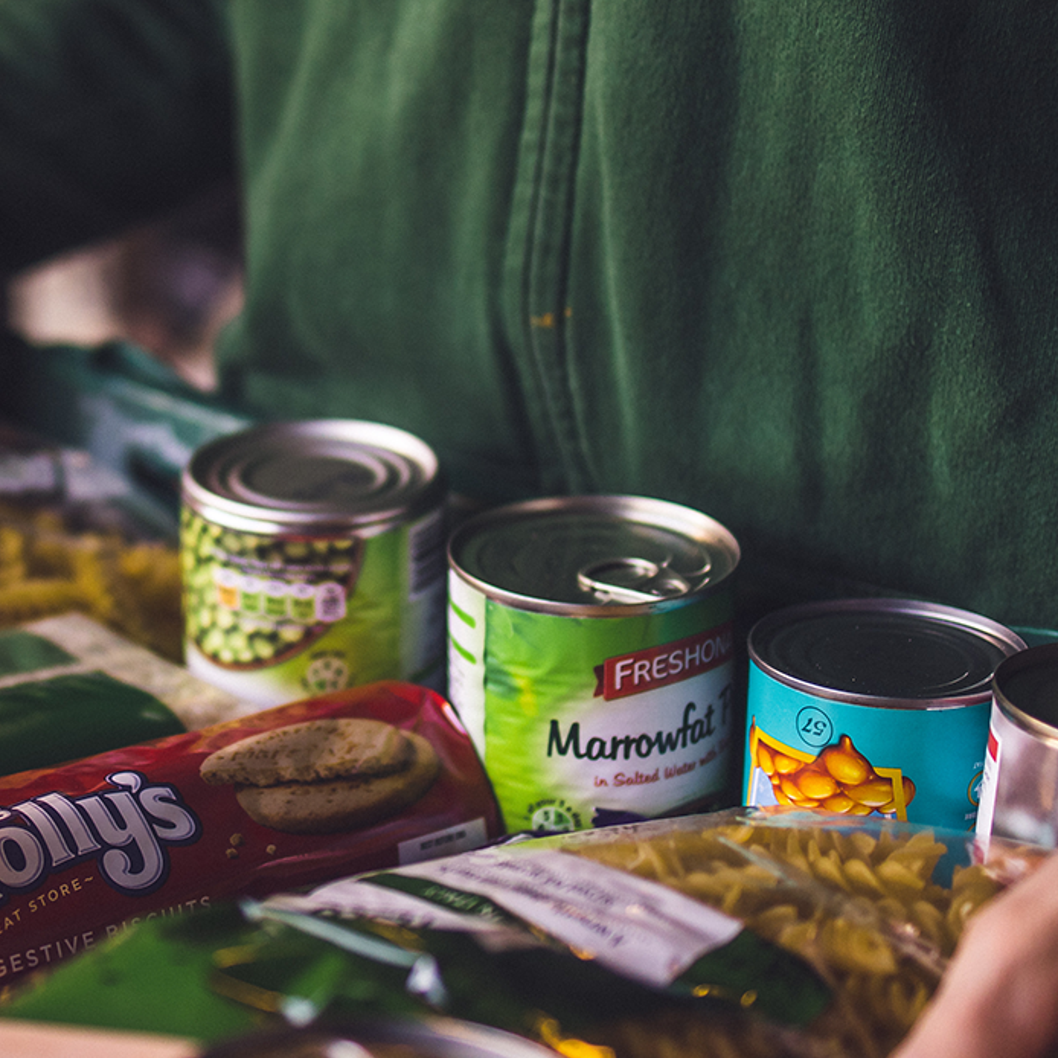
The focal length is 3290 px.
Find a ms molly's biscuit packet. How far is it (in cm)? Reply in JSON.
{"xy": [101, 851], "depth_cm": 76.6}
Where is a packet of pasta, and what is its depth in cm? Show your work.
Pixel: (613, 988)
Edge pixels: (28, 988), (915, 1016)
Size in the image = √((915 − 28)² + (1016 − 988)²) = 887 px
True size ≈ 17.6 cm
Depth = focal length × true size / size in the image = 3290 × 17.6 / 887 = 65.3 cm
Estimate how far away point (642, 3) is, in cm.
87.3
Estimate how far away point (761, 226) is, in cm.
87.1
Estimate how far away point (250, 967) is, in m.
0.648
